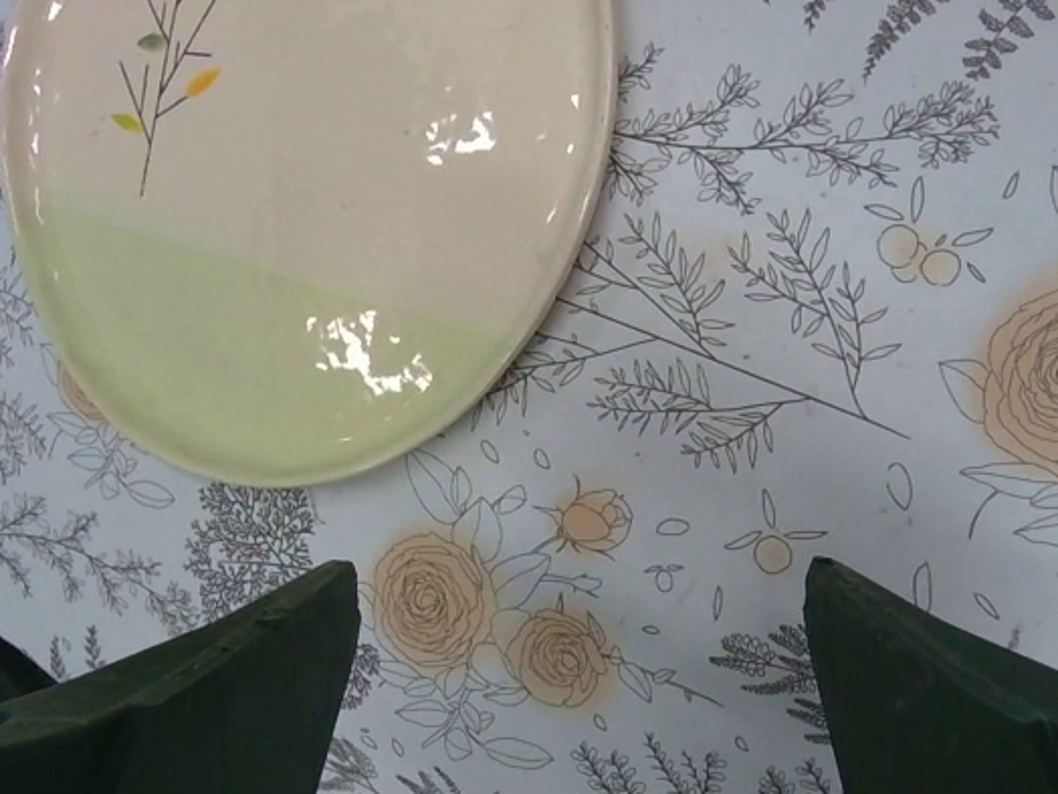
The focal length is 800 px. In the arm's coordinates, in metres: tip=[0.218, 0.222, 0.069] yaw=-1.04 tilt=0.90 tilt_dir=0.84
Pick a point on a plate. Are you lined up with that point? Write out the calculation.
Plate: at (301, 205)
Going straight down, the gripper lands at: (663, 546)
Offset right in the image ≈ -0.105 m
Offset up in the image ≈ 0.095 m
Image right, in the arm's axes = (cos(yaw), sin(yaw)) = (cos(-1.04), sin(-1.04)) = (0.506, -0.862)
Image up, in the arm's axes = (-sin(yaw), cos(yaw)) = (0.862, 0.506)
Move = offset right × image right + offset up × image up = -0.105 × (0.506, -0.862) + 0.095 × (0.862, 0.506) = (0.029, 0.139) m
Goal = tip + move = (0.218, 0.222) + (0.029, 0.139) = (0.247, 0.361) m
Length of the move = √(0.029² + 0.139²) = 0.142 m
Lined up (within 0.02 m)? 0.142 ≥ 0.02, so no
